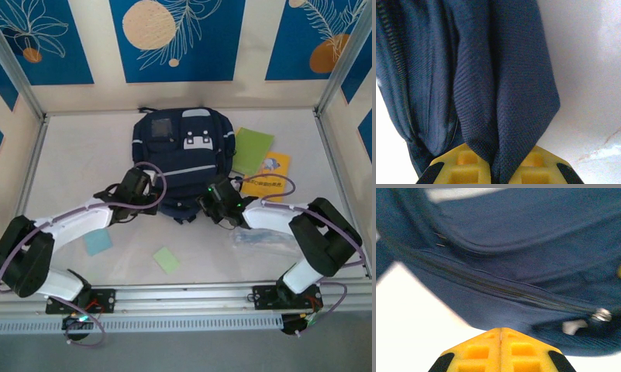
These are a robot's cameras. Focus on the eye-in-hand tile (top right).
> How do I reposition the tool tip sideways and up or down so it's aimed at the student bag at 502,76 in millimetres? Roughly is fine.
right by 1, then up by 48
